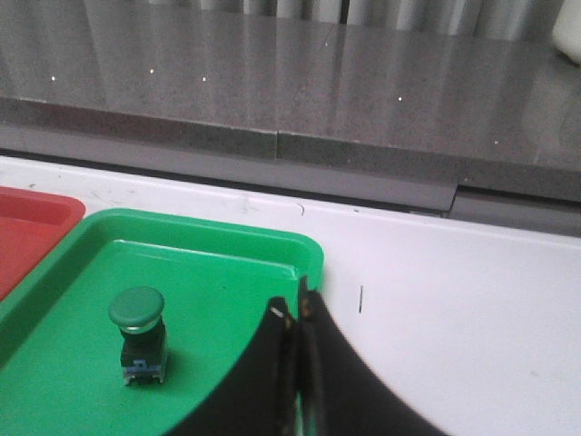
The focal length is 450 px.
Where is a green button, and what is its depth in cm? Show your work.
Pixel: (138, 306)
Opposite edges: (109, 307), (162, 307)
Span in the image = 162 - 109 = 53 px
Physical span ~ 3.6 cm
Distance from the camera = focal length * physical span / span in the image = 450 * 3.6 / 53 = 30.6 cm
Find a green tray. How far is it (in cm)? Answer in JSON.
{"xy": [216, 272], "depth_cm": 46.3}
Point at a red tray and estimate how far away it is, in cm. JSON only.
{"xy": [34, 218], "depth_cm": 51.1}
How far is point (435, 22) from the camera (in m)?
1.05
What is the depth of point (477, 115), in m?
0.62
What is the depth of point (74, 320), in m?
0.40
